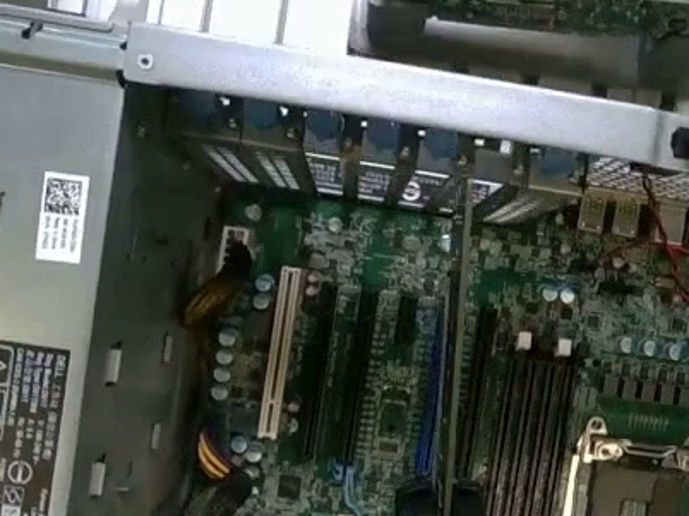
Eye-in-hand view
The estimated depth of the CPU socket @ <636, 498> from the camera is 0.34 m.
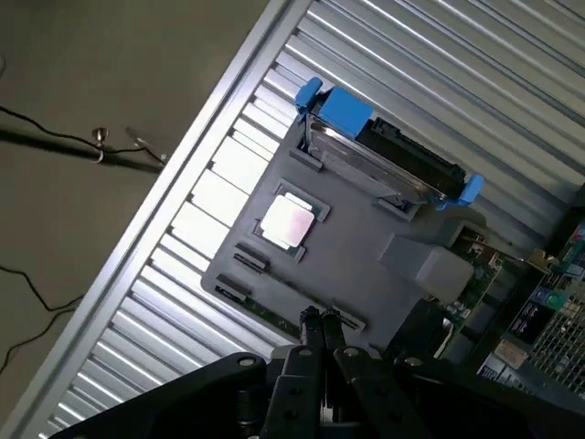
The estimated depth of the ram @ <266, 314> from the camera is 0.36 m.
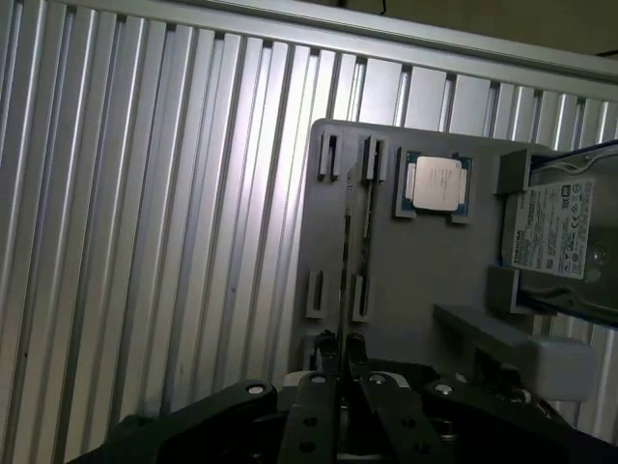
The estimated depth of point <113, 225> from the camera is 0.31 m.
